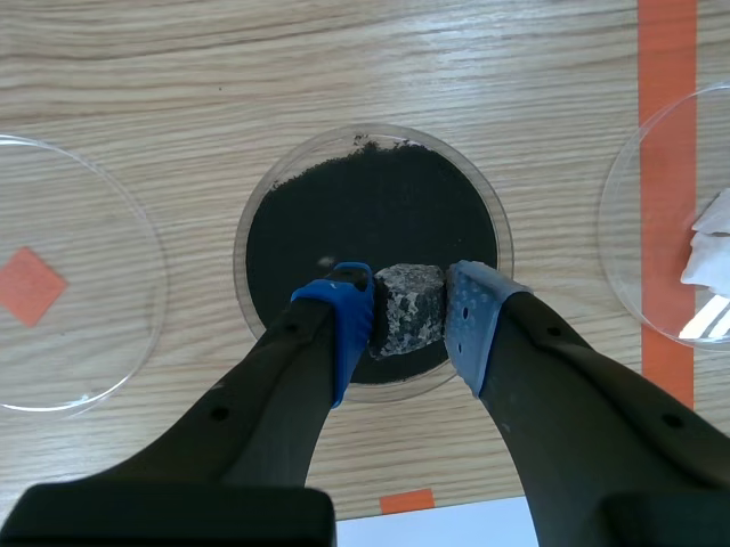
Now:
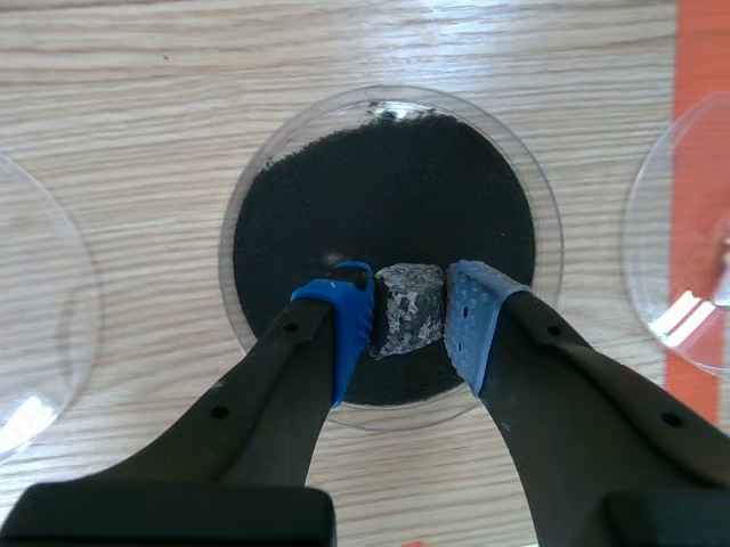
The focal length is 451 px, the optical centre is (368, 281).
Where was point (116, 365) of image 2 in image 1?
[179, 332]
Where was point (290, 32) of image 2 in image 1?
[315, 65]
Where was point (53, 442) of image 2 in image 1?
[129, 394]
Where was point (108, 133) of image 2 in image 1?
[175, 148]
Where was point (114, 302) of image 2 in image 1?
[178, 281]
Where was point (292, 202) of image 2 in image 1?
[318, 199]
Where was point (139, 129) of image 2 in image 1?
[199, 144]
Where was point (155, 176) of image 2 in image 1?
[211, 180]
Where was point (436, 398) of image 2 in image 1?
[437, 368]
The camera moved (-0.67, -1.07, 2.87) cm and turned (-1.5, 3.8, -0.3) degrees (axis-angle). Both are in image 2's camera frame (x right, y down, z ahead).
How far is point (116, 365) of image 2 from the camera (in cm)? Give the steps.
Same point in image 1: (179, 332)
Lens distortion: small
With the camera's turn undone = (179, 332) rotated by (1.5, -3.8, 0.3) degrees = (143, 320)
Shift in y = 320 − 365 = -45 px
Pixels from centre = 320 − 281 = 39 px
Depth = (focal length × move down − pixels from centre × move ahead) / shift = (451 × (-1.07) − 39 × 2.87) / (-45) = (-482.57 − 111.93) / (-45) = -594.5 / (-45) = 13.2 cm
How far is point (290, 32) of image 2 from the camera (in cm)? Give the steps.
Same point in image 1: (315, 65)
Lens distortion: small
With the camera's turn undone = (315, 65) rotated by (1.5, -3.8, 0.3) degrees = (285, 48)
Shift in y = 48 − 32 = 16 px
Pixels from centre = 48 − 281 = -233 px
Depth = (focal length × move down − pixels from centre × move ahead) / shift = (451 × (-1.07) − (-233) × 2.87) / 16 = (-482.57 − (-668.71)) / 16 = 186.14 / 16 = 11.6 cm
